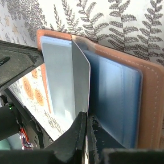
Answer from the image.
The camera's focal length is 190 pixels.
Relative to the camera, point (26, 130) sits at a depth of 37.5 centimeters.
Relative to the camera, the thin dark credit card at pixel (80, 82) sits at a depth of 15.5 centimeters.
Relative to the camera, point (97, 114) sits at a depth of 14.4 centimeters.
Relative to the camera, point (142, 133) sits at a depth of 11.6 centimeters.
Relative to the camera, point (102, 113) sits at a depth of 13.9 centimeters.
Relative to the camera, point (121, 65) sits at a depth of 11.2 centimeters.
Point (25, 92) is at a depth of 33.4 centimeters.
